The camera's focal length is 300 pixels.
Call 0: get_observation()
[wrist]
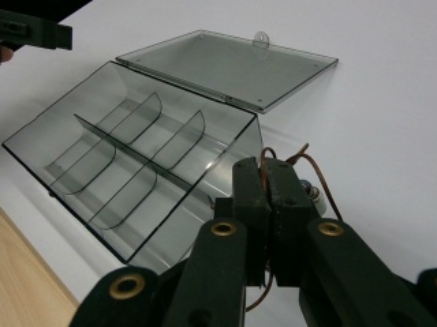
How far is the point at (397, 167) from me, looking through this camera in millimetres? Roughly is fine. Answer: 197 millimeters
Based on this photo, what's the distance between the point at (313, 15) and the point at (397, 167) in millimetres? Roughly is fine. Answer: 221 millimeters
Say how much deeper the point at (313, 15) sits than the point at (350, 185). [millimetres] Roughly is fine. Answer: 136 millimeters
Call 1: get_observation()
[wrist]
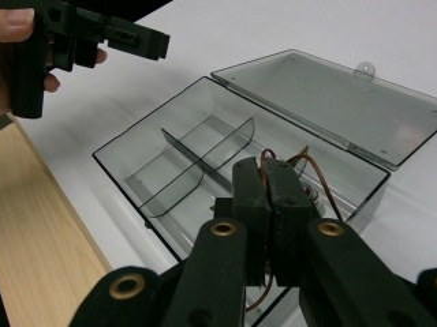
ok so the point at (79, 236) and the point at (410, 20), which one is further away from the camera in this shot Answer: the point at (410, 20)
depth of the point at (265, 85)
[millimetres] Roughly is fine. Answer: 317 millimeters
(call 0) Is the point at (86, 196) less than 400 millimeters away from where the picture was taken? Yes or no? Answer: yes
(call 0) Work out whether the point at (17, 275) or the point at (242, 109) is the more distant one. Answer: the point at (17, 275)
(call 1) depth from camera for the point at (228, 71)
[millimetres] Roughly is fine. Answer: 346 millimeters
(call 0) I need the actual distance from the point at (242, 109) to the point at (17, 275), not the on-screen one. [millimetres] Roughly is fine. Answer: 230 millimeters
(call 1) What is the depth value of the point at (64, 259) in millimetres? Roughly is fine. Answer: 266 millimeters
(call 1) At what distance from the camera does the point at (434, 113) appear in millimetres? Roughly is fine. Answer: 241 millimeters
